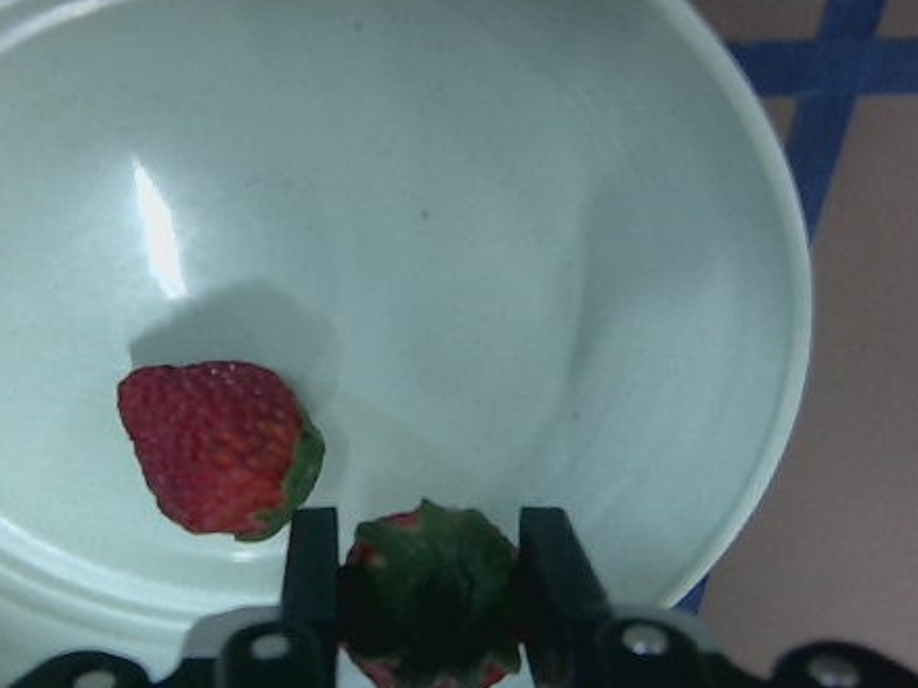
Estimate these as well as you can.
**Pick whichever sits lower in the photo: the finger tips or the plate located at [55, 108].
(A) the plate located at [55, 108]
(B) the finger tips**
(B) the finger tips

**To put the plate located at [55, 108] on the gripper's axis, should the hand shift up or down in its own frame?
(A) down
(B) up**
(B) up

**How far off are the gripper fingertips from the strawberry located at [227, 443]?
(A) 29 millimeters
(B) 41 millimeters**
(B) 41 millimeters

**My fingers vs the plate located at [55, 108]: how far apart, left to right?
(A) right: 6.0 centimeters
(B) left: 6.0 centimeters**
(B) left: 6.0 centimeters

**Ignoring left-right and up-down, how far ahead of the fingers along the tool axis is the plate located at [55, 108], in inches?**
0.3 inches.

